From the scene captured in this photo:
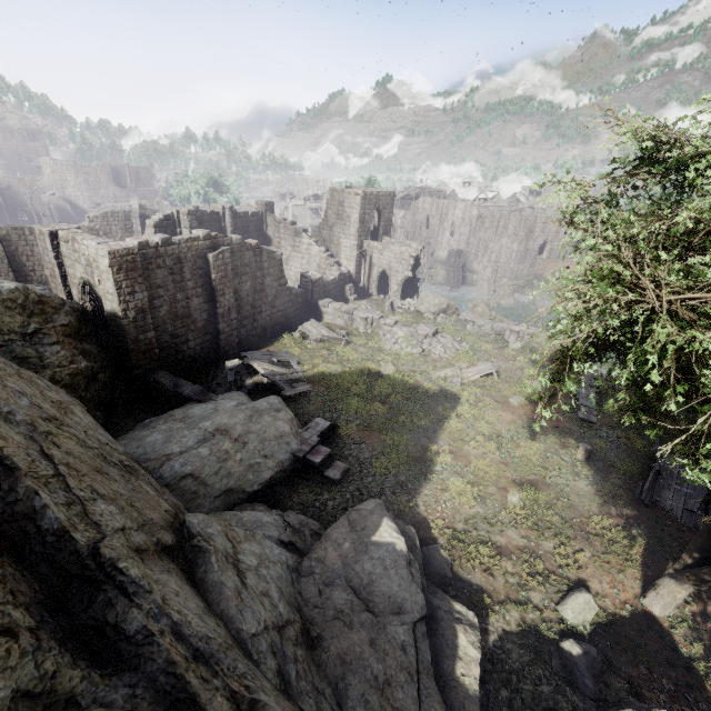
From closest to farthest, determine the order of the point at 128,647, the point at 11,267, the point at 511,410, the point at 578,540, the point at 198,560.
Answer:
the point at 128,647 → the point at 198,560 → the point at 578,540 → the point at 511,410 → the point at 11,267

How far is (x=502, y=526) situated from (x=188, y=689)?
10087mm

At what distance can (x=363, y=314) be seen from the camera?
26.3 meters

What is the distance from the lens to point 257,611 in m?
6.45

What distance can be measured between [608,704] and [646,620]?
102 inches

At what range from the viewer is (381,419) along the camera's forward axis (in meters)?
16.8

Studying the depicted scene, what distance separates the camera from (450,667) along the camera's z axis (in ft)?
23.4

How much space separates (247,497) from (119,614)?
7647mm

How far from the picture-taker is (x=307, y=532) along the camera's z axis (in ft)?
33.5

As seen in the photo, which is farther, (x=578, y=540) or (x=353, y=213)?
(x=353, y=213)

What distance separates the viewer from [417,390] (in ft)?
62.7

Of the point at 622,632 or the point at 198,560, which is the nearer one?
the point at 198,560

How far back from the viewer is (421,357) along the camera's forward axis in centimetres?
2308

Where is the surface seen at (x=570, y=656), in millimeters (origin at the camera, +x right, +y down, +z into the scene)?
(4899, 6848, 8102)

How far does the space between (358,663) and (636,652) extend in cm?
693

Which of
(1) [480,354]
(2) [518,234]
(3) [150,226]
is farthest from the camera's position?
(2) [518,234]

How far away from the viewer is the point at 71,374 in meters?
12.9

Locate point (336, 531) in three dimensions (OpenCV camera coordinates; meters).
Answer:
(-0.53, 4.79, 9.68)

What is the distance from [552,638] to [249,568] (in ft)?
24.7

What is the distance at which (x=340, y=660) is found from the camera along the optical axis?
664cm

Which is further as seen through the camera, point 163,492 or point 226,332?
point 226,332

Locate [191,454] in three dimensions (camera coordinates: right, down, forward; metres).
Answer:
(-5.63, 3.42, 12.21)

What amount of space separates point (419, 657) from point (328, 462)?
744cm
